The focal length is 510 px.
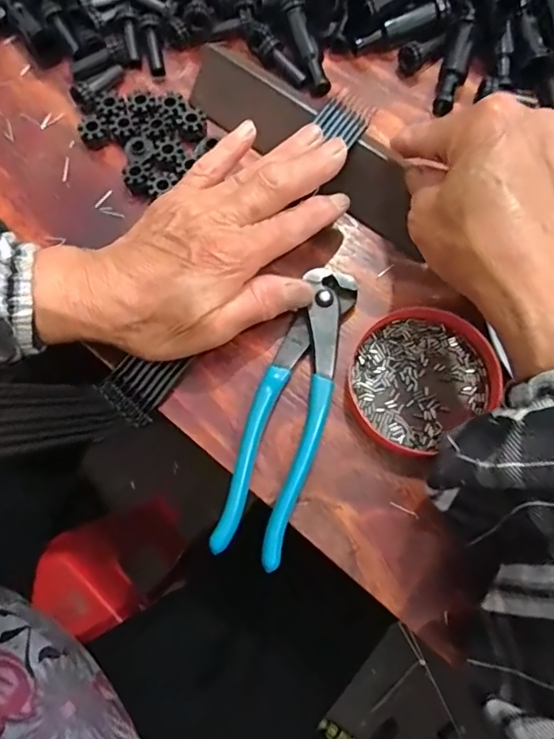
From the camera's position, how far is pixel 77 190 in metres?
0.33

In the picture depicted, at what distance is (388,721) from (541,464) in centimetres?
95.6

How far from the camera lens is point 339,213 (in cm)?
29.2

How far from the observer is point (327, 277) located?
29.6 centimetres

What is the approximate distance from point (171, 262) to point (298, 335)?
8.1 cm

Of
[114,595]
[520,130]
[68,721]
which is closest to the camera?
[520,130]

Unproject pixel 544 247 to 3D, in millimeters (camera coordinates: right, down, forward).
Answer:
(100, -46, 190)

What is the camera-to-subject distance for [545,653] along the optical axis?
0.598ft

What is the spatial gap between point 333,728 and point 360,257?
0.92 metres

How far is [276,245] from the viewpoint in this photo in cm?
27.2

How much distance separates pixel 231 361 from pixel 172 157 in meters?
0.14

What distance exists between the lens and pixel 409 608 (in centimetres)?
25.8

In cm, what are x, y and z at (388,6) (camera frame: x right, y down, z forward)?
(7.4, -24.1, 33.8)

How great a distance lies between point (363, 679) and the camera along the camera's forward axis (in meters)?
0.94

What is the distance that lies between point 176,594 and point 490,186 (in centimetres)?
43.3

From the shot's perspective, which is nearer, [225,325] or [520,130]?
[520,130]

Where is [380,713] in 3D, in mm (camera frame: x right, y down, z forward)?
(185, 616, 911)

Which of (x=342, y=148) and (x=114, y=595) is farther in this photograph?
(x=114, y=595)

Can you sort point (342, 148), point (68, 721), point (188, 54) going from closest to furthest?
point (68, 721) → point (342, 148) → point (188, 54)

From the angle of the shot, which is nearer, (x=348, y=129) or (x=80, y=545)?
(x=348, y=129)

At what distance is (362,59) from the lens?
354 millimetres

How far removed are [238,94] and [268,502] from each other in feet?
0.85

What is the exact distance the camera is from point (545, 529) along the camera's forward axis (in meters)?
0.18
